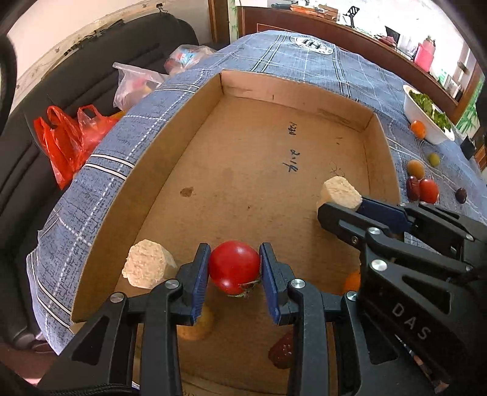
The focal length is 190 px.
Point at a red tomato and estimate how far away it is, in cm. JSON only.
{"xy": [234, 266], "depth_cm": 9.9}
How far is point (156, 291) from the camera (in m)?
0.072
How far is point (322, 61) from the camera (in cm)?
30.5
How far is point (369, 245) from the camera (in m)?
0.070
